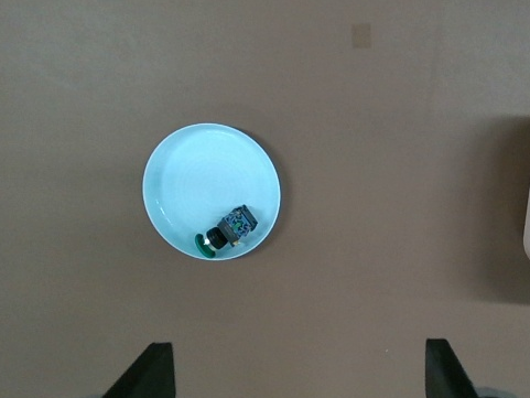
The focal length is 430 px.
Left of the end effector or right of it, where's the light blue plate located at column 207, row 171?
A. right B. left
B
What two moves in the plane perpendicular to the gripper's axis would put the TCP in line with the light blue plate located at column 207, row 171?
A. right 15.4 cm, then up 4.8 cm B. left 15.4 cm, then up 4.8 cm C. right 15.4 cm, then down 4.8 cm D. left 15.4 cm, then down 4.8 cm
B
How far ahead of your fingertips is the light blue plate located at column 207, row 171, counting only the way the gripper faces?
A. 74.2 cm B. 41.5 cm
B
